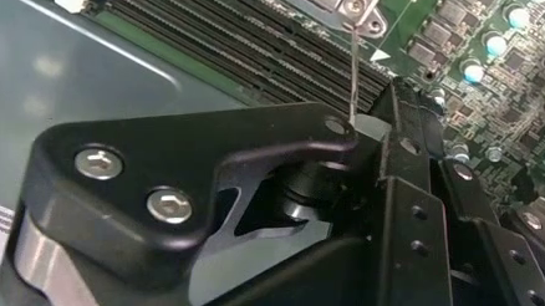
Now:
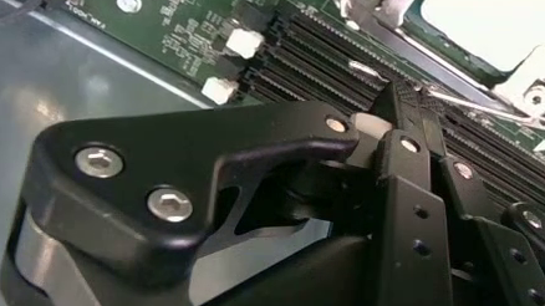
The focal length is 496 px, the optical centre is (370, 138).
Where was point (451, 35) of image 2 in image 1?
out of view
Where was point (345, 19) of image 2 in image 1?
out of view
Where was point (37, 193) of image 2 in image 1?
on the gripper
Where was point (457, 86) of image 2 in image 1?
out of view
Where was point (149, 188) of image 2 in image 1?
on the gripper
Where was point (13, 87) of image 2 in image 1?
out of view
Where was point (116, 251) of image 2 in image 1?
on the gripper
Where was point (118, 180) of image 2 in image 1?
on the gripper
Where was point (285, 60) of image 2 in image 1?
out of view
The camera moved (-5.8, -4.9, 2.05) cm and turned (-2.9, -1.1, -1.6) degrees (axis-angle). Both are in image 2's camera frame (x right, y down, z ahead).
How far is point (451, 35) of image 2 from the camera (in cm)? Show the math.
Same point in image 1: out of view, so can't triangulate
Depth by eye ≈ 15.8 cm
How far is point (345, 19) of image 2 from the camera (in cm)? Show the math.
Same point in image 1: out of view, so can't triangulate
Depth by eye ≈ 16.3 cm
